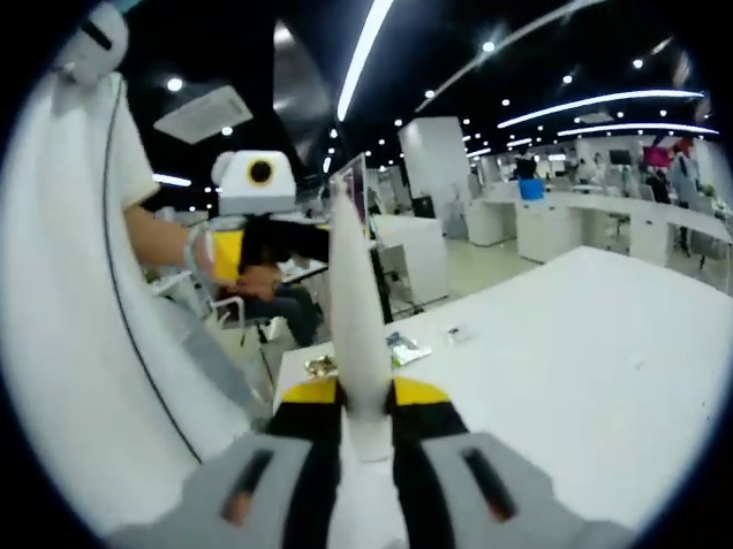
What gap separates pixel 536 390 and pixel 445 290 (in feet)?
6.51

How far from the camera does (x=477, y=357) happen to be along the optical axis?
38.7 centimetres

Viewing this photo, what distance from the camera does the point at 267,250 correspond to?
0.22 meters

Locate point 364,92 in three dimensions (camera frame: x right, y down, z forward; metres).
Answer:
(-0.029, -2.822, 2.950)

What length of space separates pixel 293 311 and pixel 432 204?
3.59 m

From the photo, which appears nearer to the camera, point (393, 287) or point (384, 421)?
point (384, 421)

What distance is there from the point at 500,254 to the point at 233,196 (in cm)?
327.9

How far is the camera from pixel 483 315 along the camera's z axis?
50.6 cm

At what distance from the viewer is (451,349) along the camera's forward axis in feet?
1.41

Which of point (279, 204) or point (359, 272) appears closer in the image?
point (359, 272)

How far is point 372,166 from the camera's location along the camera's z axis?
5.12 m

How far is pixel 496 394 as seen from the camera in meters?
0.29

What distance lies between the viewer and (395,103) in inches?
135.11

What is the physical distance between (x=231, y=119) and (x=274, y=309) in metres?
2.28

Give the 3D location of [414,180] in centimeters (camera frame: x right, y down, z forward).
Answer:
(99.2, -196.0, 465.7)

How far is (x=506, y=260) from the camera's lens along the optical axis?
2.62m

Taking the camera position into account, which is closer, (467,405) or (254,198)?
(254,198)

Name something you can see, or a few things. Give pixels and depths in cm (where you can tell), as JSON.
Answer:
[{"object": "white tube", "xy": [359, 332], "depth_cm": 8.7}, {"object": "white worktop", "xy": [596, 366]}]
